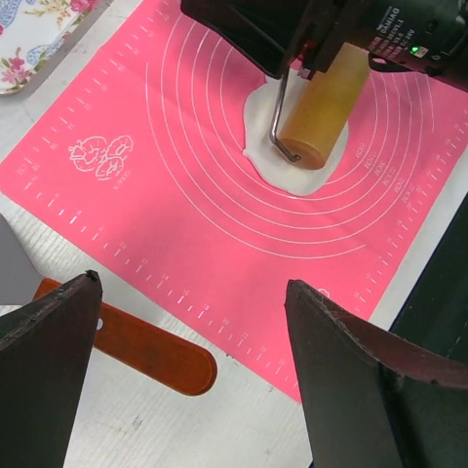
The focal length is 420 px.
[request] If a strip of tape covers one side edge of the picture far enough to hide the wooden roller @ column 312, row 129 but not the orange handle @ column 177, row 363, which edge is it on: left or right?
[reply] right
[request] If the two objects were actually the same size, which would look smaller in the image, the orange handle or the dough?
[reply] the dough
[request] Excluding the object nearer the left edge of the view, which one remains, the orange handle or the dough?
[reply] the dough
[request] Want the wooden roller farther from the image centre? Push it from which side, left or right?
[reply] left
